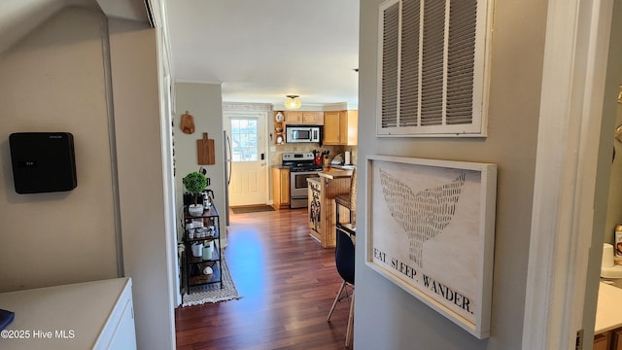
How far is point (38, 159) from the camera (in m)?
1.166
